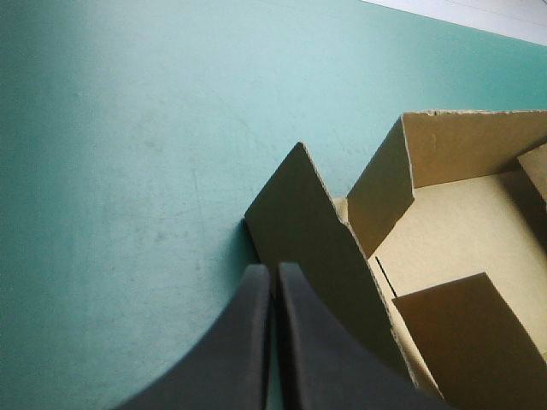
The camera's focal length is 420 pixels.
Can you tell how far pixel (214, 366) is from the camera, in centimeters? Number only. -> 7.0
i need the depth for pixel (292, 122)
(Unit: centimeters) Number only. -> 43.3
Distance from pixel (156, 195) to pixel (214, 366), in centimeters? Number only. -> 27.4
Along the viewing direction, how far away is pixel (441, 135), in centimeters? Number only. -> 33.8
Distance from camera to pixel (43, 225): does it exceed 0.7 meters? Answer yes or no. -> No.
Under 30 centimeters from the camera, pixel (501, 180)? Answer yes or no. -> No.
